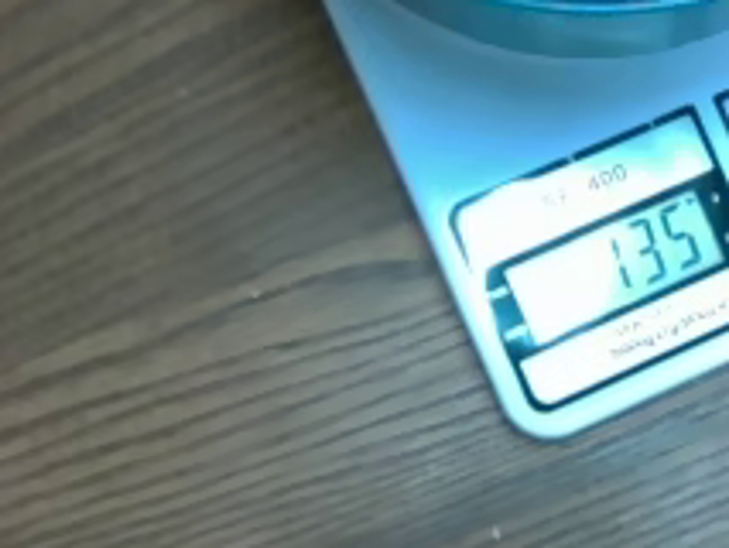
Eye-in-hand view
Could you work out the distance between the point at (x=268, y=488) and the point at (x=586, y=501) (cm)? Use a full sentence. From the point at (x=268, y=488) to the point at (x=586, y=501) it is 8.0 centimetres.
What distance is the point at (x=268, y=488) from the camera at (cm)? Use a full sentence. From the lens, the point at (x=268, y=488) is about 29.2 centimetres away.
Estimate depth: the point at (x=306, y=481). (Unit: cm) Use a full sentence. The camera is separated from the point at (x=306, y=481) by 29.0 centimetres.
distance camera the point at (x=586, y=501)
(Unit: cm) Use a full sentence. In camera coordinates, the point at (x=586, y=501) has a depth of 27.7 centimetres.
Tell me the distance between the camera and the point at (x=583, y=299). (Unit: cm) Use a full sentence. Looking through the camera, the point at (x=583, y=299) is about 27.1 centimetres away.
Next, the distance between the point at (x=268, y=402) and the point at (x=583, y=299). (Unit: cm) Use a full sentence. A string stretched from the point at (x=268, y=402) to the point at (x=583, y=299) would measure 8.5 centimetres.
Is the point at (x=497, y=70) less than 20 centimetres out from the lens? No.
